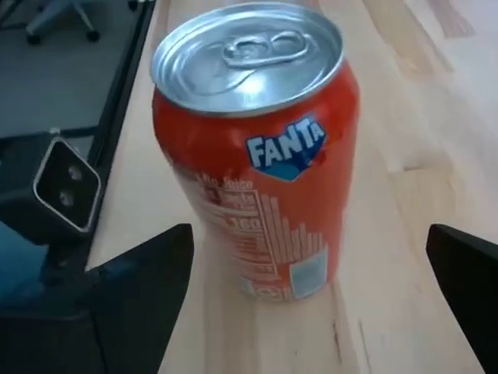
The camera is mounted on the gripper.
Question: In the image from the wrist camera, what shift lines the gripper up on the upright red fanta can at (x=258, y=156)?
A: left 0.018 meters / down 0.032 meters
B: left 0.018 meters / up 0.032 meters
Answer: B: left 0.018 meters / up 0.032 meters

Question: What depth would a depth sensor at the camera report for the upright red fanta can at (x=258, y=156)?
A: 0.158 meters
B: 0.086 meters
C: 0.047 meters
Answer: B: 0.086 meters

